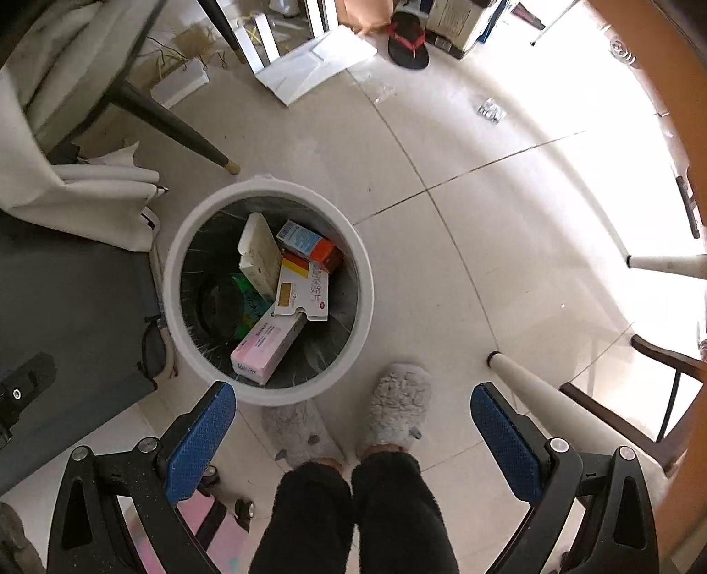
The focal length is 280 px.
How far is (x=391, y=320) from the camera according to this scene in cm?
55.4

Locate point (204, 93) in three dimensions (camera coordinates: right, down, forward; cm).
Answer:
(-37.0, -49.5, 51.3)

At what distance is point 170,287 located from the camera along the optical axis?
28.9 cm

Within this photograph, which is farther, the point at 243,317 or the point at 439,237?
the point at 439,237

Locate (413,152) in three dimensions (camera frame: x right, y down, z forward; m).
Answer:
(0.123, -0.279, 0.527)

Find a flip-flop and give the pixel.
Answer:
(407, 41)

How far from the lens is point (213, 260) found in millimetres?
351

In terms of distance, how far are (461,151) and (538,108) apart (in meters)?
0.298

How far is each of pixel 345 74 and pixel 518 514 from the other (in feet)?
4.511

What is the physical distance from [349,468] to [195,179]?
75.7cm

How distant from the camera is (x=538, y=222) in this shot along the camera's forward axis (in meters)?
0.531

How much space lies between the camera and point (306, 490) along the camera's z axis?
0.370m

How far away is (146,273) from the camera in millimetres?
520

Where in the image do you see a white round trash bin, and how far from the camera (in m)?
[176,267], 0.291 m

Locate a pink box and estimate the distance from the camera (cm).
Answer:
(267, 343), 33.1 cm

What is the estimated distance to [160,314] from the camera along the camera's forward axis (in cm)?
54.1

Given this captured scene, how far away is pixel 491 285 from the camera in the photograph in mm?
546

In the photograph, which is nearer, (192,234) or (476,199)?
(192,234)

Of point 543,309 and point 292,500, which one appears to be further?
point 543,309

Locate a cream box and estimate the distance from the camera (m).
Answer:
(261, 256), 0.340 m

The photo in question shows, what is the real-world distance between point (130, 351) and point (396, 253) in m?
0.584
